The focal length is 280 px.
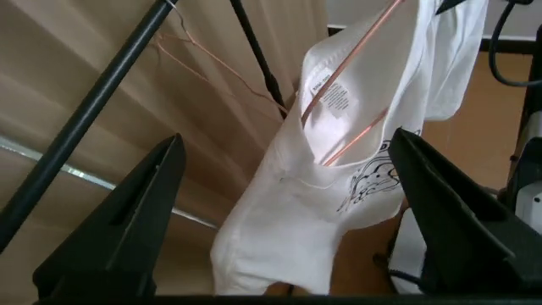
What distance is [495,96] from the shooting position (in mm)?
1372

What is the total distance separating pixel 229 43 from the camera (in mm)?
472

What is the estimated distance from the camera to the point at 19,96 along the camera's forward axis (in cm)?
24.3

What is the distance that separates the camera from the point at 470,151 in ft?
4.256

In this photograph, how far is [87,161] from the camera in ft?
1.025

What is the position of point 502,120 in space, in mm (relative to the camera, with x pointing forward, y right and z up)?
(1313, 1129, 156)

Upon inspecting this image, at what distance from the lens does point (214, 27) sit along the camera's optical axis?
0.428 m

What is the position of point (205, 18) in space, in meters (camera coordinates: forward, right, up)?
(0.403, -0.092, 0.198)

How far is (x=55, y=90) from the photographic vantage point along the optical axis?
26.7 centimetres

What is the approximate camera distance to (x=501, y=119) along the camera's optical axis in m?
1.316

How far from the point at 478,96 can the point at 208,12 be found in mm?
1534

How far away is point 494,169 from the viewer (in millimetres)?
1235

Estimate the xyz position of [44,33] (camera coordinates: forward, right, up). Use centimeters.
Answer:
(24.3, -19.9, 10.7)

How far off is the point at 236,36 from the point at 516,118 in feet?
4.848

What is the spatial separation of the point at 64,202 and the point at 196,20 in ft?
0.938
